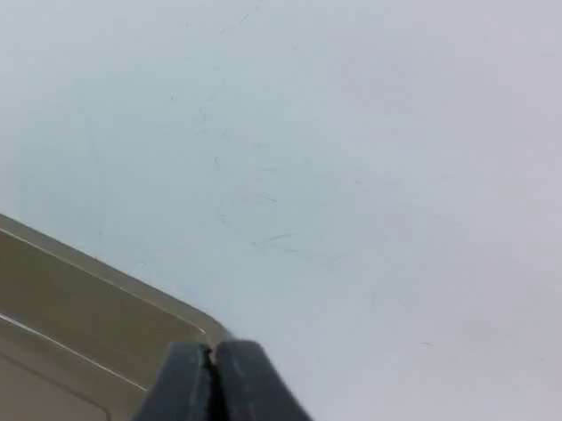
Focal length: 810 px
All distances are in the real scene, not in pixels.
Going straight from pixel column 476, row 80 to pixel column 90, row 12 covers 23 centimetres.
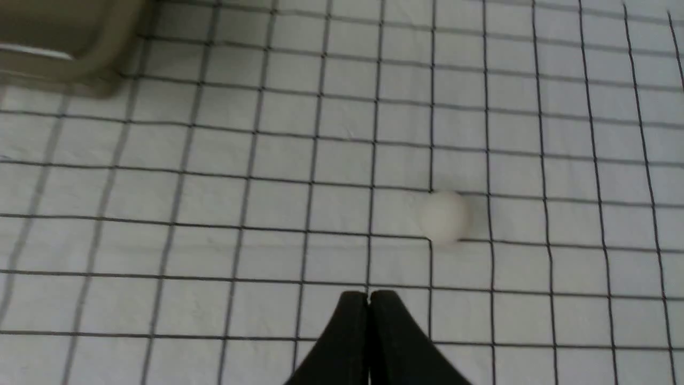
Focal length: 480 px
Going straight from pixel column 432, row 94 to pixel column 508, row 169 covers 8 centimetres.
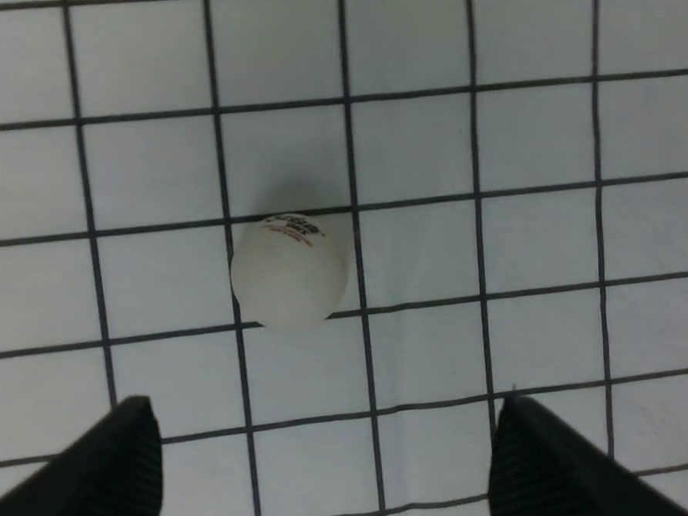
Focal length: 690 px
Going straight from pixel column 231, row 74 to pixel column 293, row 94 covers 2 centimetres.
